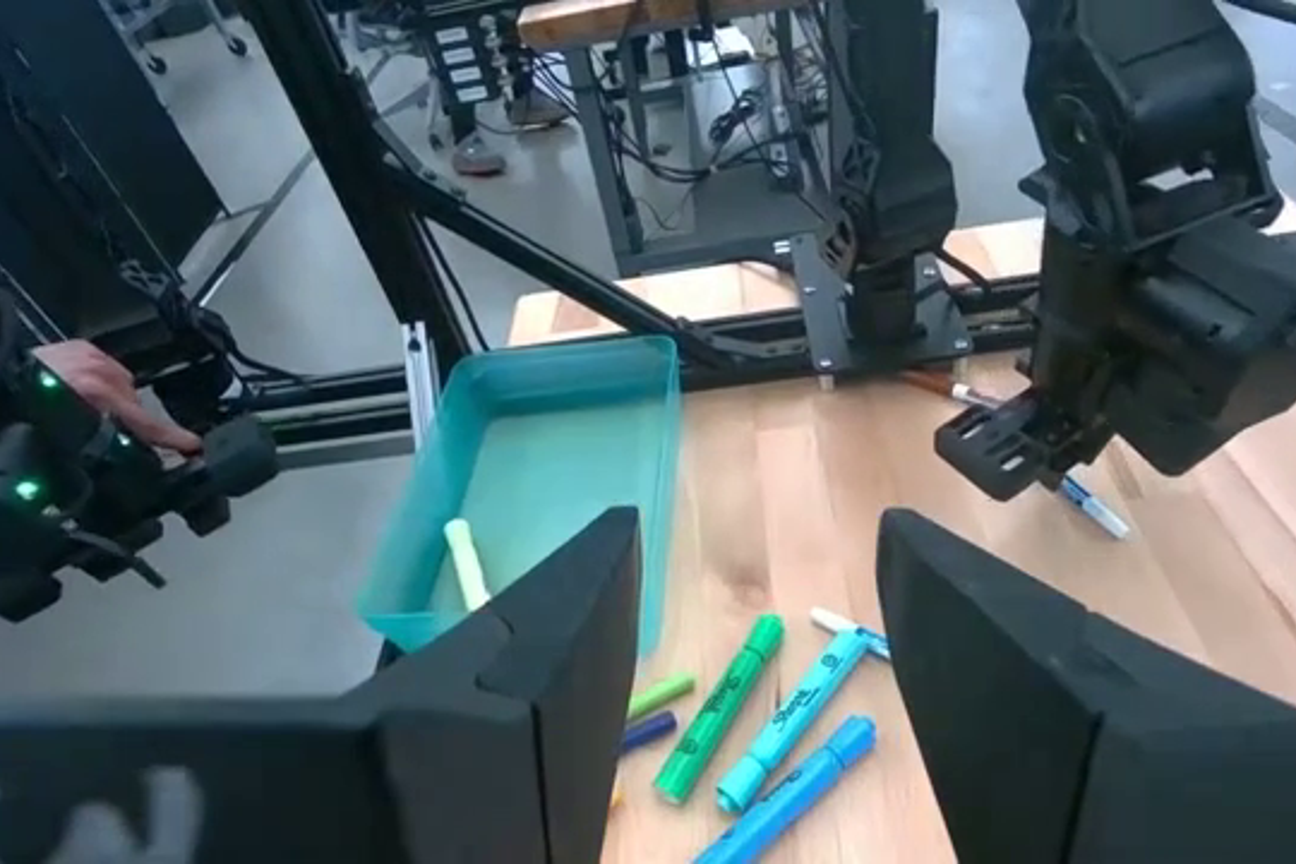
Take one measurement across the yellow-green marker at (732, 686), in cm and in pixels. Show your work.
Real size ≈ 12.1 cm
Endpoints: (665, 798), (775, 615)
Size in the image = √((775 − 665)² + (798 − 615)²) = 214 px
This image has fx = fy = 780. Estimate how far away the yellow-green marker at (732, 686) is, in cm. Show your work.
Depth = focal length × real size ÷ size in the image = 780 × 12.1 ÷ 214 = 44.1 cm
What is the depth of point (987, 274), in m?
0.711
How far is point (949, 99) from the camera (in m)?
2.849
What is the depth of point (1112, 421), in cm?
39.8
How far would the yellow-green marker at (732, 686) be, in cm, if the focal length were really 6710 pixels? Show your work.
Depth = focal length × real size ÷ size in the image = 6710 × 12.1 ÷ 214 = 379.4 cm
